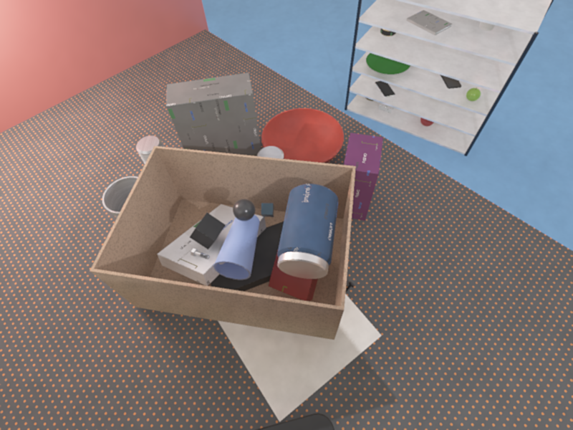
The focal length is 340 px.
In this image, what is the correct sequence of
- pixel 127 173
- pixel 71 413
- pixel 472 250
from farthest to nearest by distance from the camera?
pixel 127 173 > pixel 472 250 > pixel 71 413

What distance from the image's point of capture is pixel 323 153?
2.772ft

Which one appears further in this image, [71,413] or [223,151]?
[223,151]

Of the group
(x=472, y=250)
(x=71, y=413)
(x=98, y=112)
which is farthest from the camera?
(x=98, y=112)

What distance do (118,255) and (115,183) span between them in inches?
7.46

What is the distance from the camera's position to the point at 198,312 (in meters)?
0.61

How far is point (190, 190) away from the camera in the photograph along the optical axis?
2.467 feet

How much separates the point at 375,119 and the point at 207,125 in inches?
62.63

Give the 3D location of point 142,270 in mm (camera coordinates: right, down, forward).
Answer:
(-276, 107, 655)

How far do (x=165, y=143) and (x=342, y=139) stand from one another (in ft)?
1.49

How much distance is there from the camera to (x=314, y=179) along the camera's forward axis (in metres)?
0.65

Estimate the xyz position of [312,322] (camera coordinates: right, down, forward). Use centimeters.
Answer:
(4.1, 17.1, 54.1)

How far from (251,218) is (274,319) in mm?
181

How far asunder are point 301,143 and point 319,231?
1.270ft

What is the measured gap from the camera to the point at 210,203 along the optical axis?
0.78 metres

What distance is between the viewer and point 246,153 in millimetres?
759

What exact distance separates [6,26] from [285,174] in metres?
0.79

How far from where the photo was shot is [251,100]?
64.7 cm

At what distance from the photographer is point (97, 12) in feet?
3.06

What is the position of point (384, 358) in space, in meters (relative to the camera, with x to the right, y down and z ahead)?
(0.170, 0.247, 0.587)

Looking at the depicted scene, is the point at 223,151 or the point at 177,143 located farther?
the point at 177,143

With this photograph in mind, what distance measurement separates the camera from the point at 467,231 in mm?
715

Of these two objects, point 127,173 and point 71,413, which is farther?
point 127,173
